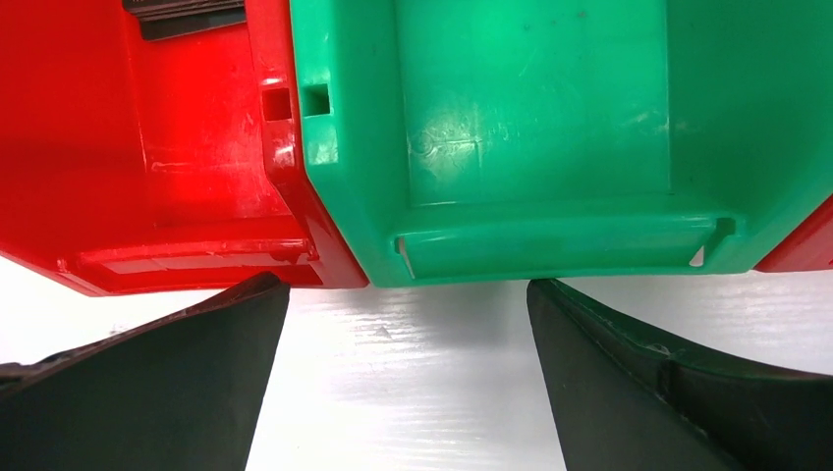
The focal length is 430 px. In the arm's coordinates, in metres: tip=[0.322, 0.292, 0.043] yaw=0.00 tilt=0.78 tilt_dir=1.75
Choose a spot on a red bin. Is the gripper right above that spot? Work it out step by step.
Red bin: pixel (151, 205)
Going straight down, the gripper lands at: (406, 285)
Error right in the picture ≈ -0.120 m
Error up in the picture ≈ 0.025 m
Picture right, in the arm's axes = (cos(yaw), sin(yaw)) = (cos(0.00), sin(0.00)) = (1.000, 0.000)
Picture up, in the arm's axes = (-sin(yaw), cos(yaw)) = (0.000, 1.000)
Move = error right × picture right + error up × picture up = -0.120 × (1.000, 0.000) + 0.025 × (0.000, 1.000) = (-0.120, 0.025) m
Target = tip + move = (0.322, 0.292) + (-0.120, 0.025) = (0.202, 0.317) m
Length of the move = √((-0.120)² + 0.025²) = 0.123 m
Lined up (within 0.02 m)? 0.123 ≥ 0.02, so no
